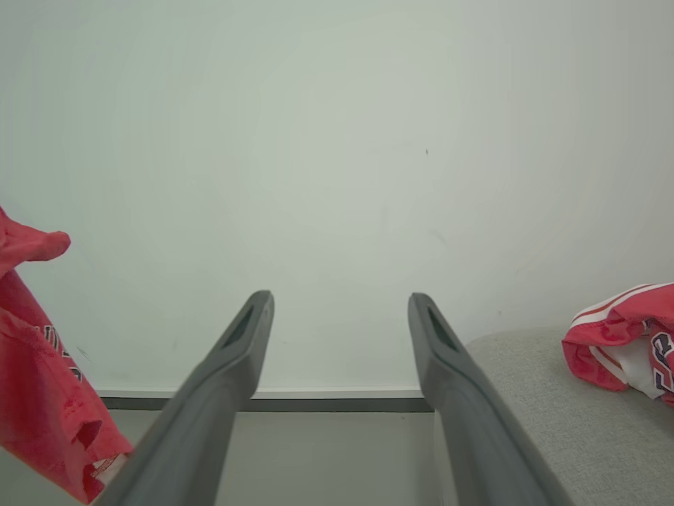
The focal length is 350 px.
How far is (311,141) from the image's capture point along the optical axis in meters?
0.668

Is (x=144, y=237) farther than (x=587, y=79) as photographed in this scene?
Yes

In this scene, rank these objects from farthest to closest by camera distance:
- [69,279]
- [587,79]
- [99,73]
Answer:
[69,279] → [99,73] → [587,79]

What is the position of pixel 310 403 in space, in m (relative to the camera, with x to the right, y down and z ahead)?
(-0.066, 0.368, 0.818)

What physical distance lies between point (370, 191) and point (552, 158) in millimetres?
332

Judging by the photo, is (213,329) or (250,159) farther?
(213,329)

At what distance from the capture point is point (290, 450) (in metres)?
0.722

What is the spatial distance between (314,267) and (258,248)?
125mm

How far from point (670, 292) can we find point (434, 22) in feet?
1.755

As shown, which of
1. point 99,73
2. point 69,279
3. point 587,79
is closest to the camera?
point 587,79

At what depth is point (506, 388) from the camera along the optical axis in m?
0.368

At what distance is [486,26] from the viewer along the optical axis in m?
0.581

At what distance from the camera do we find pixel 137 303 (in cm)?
81.2

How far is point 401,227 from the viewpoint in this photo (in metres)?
0.686

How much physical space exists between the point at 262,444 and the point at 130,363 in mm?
404

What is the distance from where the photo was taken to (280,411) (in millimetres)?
840

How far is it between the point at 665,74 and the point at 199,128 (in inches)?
32.56

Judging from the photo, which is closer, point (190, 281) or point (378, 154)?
point (378, 154)

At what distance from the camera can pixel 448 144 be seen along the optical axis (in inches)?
25.02

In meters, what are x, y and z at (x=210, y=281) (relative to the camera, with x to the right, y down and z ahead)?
(-0.282, 0.064, 0.772)

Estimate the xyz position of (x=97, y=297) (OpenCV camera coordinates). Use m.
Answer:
(-0.575, 0.107, 0.822)

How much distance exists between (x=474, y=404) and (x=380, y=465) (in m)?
0.718

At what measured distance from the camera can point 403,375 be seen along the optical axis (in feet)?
2.543
